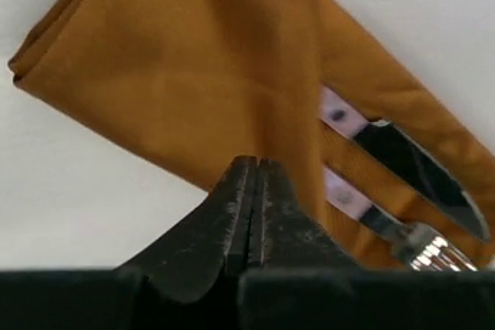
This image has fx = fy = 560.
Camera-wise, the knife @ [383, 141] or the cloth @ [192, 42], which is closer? Looking at the knife @ [383, 141] and the cloth @ [192, 42], the camera sits closer to the cloth.
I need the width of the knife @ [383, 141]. The true width of the knife @ [383, 141] is 0.7 in.
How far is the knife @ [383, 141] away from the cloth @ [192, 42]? The knife @ [383, 141] and the cloth @ [192, 42] are 3.8 in apart.
